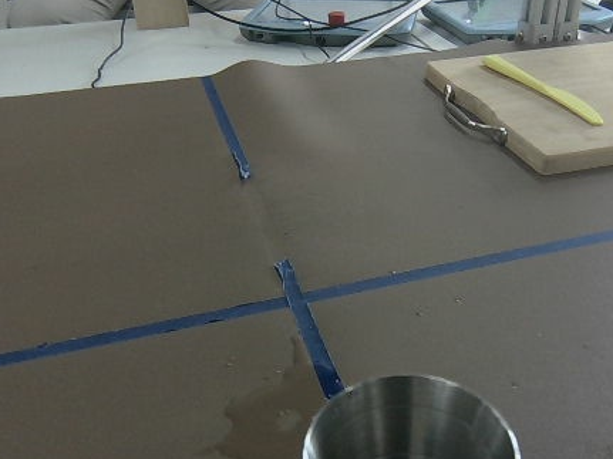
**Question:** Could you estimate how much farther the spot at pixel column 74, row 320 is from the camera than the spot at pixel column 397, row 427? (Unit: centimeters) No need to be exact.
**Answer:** Around 21 cm, I think.

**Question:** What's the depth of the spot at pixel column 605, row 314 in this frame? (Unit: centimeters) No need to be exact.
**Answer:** Close to 35 cm.

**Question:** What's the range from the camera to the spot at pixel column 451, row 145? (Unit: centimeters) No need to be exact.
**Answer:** 54 cm from the camera.

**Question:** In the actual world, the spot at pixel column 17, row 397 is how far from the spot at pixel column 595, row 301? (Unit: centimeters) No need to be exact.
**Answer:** I get 31 cm.

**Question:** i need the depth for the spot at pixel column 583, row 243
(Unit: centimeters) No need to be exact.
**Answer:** It's 41 cm away.

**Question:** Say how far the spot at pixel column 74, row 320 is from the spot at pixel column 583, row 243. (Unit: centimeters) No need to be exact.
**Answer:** I'd say 31 cm.

